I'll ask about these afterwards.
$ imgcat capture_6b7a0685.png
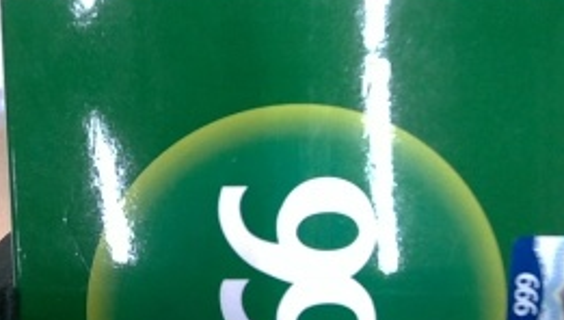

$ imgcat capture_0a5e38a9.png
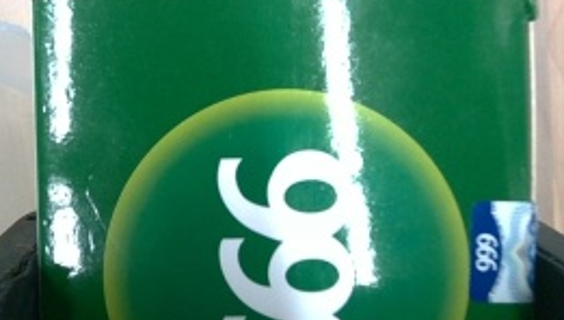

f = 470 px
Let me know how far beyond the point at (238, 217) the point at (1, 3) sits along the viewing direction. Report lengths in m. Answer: by 0.099 meters
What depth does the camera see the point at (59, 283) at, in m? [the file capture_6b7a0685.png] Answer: Roughly 0.061 meters.
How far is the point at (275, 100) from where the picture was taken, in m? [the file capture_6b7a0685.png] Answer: 0.061 meters, roughly.
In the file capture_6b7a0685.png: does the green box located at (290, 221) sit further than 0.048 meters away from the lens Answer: Yep.
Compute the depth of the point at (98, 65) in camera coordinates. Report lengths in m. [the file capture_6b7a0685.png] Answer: It's roughly 0.061 meters from the lens.
